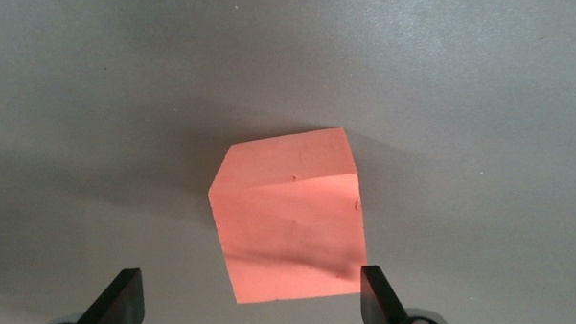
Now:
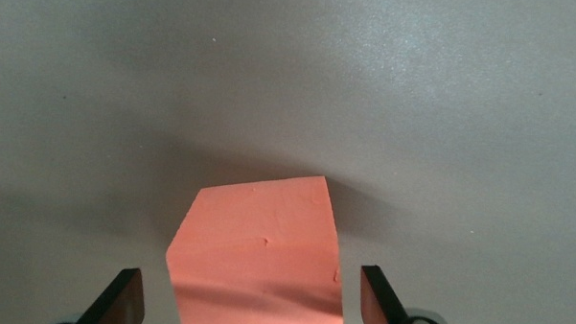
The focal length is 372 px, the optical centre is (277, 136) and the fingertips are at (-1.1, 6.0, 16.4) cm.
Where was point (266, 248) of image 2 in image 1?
[295, 183]
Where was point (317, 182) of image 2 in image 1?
[336, 132]
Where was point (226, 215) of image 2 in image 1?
[257, 162]
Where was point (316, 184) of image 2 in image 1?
[335, 134]
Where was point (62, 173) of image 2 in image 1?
[106, 139]
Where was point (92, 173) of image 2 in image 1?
[133, 137]
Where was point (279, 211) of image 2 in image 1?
[303, 155]
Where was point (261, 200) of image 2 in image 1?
[286, 149]
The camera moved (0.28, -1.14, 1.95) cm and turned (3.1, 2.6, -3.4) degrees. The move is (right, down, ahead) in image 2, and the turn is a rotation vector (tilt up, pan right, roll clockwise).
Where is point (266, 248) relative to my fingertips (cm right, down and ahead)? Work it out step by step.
In image 1: (295, 183)
Lens distortion: small
Without the rotation = (295, 183) rotated by (-3.1, -2.6, 3.4) degrees = (275, 204)
Parallax in y = 204 - 248 = -44 px
Pixels from centre = 204 - 136 = 68 px
Depth = (focal length × move down - pixels from centre × move ahead) / parallax = (372 × (-1.14) - 68 × 1.95) / (-44) = (-424.08 - 132.6) / (-44) = -556.68 / (-44) = 12.7 cm
Right of the camera = (x - centre x) × depth / focal length = (266 - 277) × 12.7 / 372 = -0.4 cm
Down from the camera = (y - centre y) × depth / focal length = (248 - 136) × 12.7 / 372 = 3.8 cm
Offset = (right, down, depth) - fingertips = (-0.4, 3.8, 12.7) - (-1.1, 6.0, 16.4) = (0.7, -2.2, -3.7) cm
Would the fingertips close on that exact spot? no
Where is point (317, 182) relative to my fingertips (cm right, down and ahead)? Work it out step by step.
In image 1: (336, 132)
Lens distortion: small
Without the rotation = (336, 132) rotated by (-3.1, -2.6, 3.4) degrees = (318, 155)
Parallax in y = 155 - 182 = -27 px
Pixels from centre = 155 - 136 = 19 px
Depth = (focal length × move down - pixels from centre × move ahead) / parallax = (372 × (-1.14) - 19 × 1.95) / (-27) = (-424.08 - 37.05) / (-27) = -461.13 / (-27) = 17.1 cm
Right of the camera = (x - centre x) × depth / focal length = (317 - 277) × 17.1 / 372 = 1.8 cm
Down from the camera = (y - centre y) × depth / focal length = (182 - 136) × 17.1 / 372 = 2.1 cm
Offset = (right, down, depth) - fingertips = (1.8, 2.1, 17.1) - (-1.1, 6.0, 16.4) = (2.9, -3.9, 0.7) cm
Would the fingertips close on that exact spot? no
